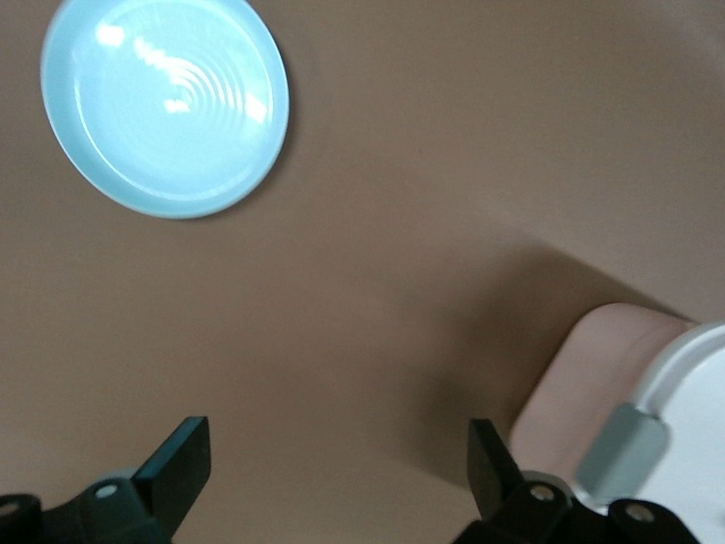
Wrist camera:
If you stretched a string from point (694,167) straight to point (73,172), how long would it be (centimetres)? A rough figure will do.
54
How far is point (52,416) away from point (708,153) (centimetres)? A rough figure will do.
65
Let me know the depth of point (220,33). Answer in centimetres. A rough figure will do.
34
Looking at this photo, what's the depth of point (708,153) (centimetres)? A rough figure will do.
40
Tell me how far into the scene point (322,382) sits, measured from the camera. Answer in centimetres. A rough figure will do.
42
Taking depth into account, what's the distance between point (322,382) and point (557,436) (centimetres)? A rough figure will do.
21
